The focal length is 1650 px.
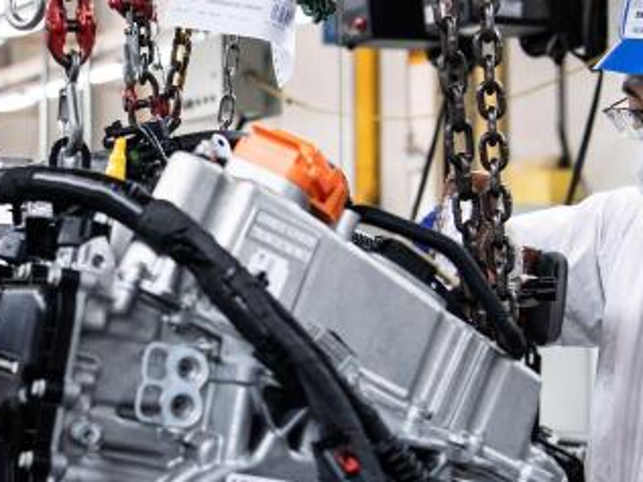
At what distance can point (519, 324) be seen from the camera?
7.35 ft

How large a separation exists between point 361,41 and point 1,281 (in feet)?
11.2

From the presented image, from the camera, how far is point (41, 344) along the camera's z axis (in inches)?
64.4

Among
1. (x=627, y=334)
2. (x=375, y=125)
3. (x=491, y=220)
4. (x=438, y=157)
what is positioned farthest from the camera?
(x=375, y=125)

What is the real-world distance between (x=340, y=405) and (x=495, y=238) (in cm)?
52

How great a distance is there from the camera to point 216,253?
5.41 ft

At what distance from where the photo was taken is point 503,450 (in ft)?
6.06

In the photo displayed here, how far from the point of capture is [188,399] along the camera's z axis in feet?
5.58

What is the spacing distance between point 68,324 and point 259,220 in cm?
23

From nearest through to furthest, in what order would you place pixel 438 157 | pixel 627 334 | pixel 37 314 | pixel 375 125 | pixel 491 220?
1. pixel 37 314
2. pixel 491 220
3. pixel 627 334
4. pixel 438 157
5. pixel 375 125

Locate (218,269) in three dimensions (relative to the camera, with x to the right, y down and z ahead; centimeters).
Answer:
(-10, 3, 165)

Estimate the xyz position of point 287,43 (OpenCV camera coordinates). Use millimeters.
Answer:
(-52, -300, 2533)

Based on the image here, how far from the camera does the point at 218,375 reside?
5.62 ft

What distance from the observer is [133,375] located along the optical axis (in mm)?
1689

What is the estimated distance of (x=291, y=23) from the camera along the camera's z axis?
8.33ft

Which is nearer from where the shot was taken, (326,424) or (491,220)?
(326,424)

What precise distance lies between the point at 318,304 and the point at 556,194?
7.90m

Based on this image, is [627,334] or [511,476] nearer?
[511,476]

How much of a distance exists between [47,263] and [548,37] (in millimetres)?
3756

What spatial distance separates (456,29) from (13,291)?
2.33 feet

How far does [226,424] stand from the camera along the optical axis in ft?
5.63

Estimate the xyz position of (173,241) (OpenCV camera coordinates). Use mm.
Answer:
(-147, 0, 1646)

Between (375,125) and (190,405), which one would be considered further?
(375,125)
